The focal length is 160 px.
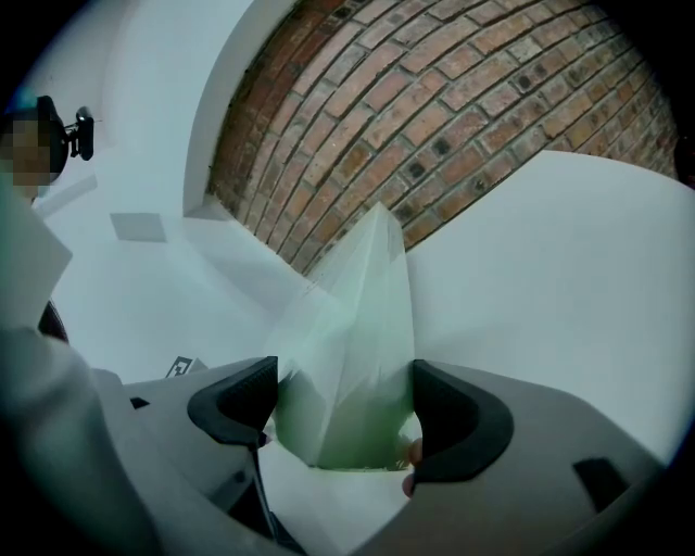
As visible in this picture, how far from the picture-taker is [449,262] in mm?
294

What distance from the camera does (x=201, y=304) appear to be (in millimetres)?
459

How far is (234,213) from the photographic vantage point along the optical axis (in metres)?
0.527

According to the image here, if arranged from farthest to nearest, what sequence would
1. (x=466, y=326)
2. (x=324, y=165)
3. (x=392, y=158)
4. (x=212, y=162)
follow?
(x=212, y=162)
(x=324, y=165)
(x=392, y=158)
(x=466, y=326)

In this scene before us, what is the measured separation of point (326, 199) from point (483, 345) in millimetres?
450

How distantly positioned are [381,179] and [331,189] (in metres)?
0.129

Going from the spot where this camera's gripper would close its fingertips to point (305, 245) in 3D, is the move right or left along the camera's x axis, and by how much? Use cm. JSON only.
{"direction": "left", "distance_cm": 12.6}

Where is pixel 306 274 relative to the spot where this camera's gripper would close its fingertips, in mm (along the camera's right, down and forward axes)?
(-139, -67, 489)

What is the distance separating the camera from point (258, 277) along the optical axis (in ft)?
1.740

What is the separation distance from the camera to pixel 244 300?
0.494 m

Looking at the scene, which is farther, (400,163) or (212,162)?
(212,162)

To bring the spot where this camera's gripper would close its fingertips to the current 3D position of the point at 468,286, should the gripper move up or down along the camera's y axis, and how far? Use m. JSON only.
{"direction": "up", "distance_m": 0.040}

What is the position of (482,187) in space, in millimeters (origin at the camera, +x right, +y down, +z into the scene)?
(304, -203, 277)

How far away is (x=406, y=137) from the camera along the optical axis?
0.900 ft

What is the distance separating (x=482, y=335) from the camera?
173 millimetres

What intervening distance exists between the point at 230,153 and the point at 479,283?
2.397 ft

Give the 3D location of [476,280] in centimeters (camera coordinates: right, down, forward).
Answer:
(20.7, 0.4, 22.3)

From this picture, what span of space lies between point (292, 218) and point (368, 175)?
0.851 ft

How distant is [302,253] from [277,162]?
29.2 centimetres

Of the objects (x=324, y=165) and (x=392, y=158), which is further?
(x=324, y=165)

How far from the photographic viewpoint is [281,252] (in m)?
0.570

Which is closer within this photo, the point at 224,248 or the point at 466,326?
the point at 466,326

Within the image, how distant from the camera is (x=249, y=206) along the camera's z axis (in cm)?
49.3

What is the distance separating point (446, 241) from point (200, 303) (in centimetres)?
76.4

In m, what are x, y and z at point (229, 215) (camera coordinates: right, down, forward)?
(-0.449, -0.241, 0.533)

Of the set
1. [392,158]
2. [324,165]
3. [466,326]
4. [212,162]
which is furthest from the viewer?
[212,162]

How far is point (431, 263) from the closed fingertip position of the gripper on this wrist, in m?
0.310
